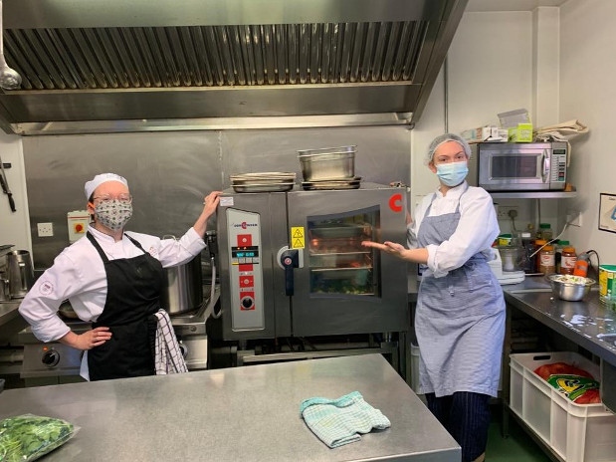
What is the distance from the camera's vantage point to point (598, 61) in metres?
2.71

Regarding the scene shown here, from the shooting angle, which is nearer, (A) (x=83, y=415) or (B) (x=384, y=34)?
(A) (x=83, y=415)

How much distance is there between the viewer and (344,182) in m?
2.41

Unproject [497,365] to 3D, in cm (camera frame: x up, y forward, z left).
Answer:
(-61, 217, -86)

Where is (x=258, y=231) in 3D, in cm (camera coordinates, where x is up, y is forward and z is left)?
(0, 238, 25)

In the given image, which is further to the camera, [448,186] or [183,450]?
[448,186]

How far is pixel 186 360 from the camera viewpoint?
233cm

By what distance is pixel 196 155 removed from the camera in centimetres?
305

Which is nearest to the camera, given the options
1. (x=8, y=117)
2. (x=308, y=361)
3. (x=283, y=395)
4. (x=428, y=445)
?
(x=428, y=445)

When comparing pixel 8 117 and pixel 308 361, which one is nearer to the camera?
pixel 308 361

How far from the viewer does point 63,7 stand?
231cm

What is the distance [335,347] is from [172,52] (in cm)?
186

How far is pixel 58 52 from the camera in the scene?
2565 mm

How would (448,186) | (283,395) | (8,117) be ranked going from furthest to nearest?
(8,117) → (448,186) → (283,395)

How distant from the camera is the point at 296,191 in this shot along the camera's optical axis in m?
2.40

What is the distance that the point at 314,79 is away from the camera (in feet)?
9.40

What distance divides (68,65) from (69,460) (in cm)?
226

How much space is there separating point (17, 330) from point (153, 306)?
54.5 inches

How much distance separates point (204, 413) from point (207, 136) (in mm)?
2088

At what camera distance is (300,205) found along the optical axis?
7.82ft

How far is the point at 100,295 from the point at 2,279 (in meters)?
1.08

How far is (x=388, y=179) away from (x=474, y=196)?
96 centimetres

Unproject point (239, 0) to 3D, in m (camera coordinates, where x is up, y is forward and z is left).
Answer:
(1.12, 2.33, 0.33)
